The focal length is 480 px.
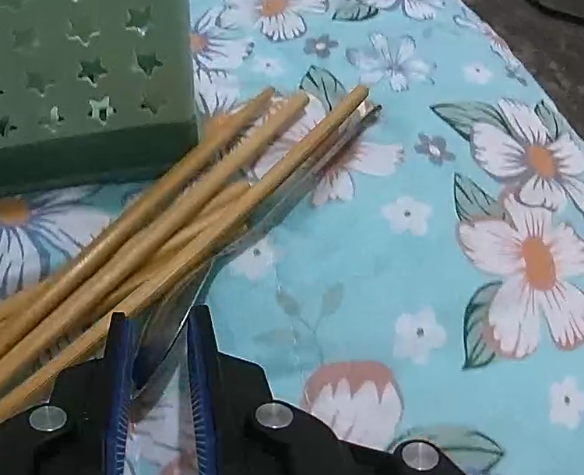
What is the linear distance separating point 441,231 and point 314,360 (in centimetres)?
6.8

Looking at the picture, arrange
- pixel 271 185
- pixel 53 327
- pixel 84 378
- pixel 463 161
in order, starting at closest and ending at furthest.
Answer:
pixel 84 378 < pixel 53 327 < pixel 271 185 < pixel 463 161

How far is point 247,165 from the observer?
0.179 metres

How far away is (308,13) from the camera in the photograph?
0.247 metres

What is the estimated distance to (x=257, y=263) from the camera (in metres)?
0.153

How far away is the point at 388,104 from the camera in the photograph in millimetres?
209

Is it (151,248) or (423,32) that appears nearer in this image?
(151,248)

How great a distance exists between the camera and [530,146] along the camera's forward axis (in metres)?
0.205

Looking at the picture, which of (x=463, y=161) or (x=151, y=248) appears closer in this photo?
(x=151, y=248)

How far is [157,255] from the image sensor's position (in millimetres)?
148

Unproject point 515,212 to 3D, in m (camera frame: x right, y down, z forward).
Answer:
(0.091, -0.009, 0.179)

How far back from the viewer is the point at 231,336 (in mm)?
137

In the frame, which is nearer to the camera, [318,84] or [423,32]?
[318,84]

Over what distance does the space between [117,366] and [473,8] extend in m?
1.677

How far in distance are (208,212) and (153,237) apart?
2.3 centimetres

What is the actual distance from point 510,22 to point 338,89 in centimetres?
153.1

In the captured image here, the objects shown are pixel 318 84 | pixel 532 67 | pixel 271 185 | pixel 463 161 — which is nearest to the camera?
pixel 271 185

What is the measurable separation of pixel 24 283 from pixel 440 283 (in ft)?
0.445

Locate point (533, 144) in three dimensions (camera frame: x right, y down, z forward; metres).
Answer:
(0.118, -0.040, 0.206)

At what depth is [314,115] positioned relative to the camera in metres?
0.201

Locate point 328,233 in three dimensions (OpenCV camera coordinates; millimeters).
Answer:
(13, -1, 163)

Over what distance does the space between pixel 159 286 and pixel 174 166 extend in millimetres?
55

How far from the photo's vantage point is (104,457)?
69mm
